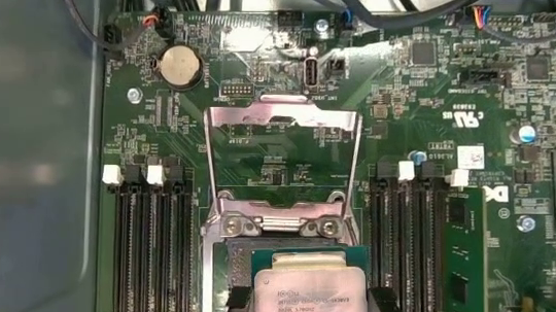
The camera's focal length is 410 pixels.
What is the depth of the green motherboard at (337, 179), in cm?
19.9
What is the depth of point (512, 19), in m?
0.208
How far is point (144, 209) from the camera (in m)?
0.198
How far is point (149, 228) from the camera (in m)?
0.199
